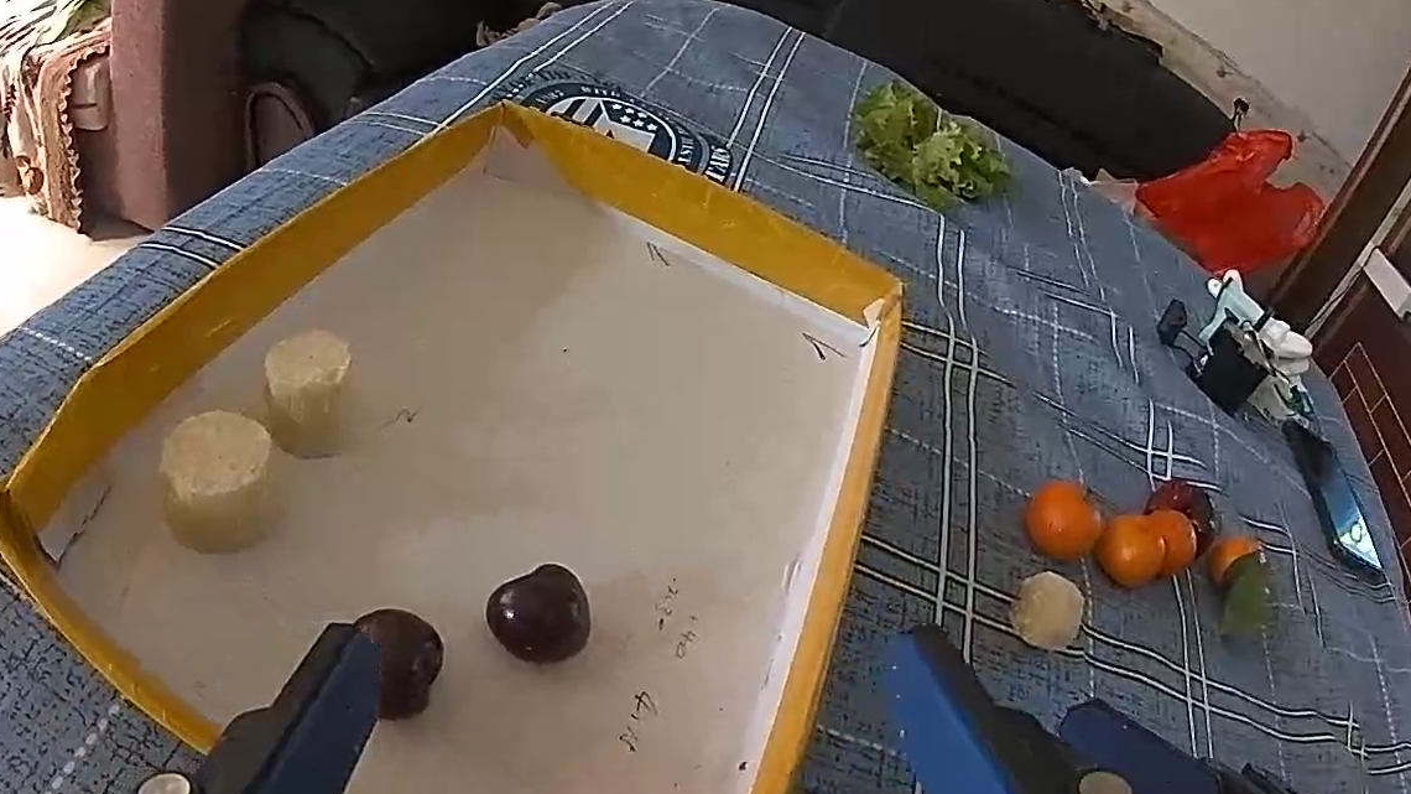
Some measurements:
<question>Setting something down next to the dark fruit located at 539,612 but not between the pale rough round fruit located at 215,467 and the dark fruit located at 539,612, which side of the dark fruit located at 539,612 should it go, left or right?</question>
<answer>right</answer>
<question>Which side should I shove the pale rough round fruit located at 215,467 from, right or left, so it slides out of the frame across the closer side edge?</question>
<answer>right</answer>
<question>Suppose someone pokes the red bag located at 1219,209 so it slides left in the picture; does it go toward the centre or away from the centre of the frame?</question>
<answer>toward the centre</answer>
<question>Suppose the image is rotated 180 degrees. Which of the dark fruit located at 539,612 or the pale rough round fruit located at 215,467 would end up nearer the top edge?</question>
<answer>the dark fruit</answer>
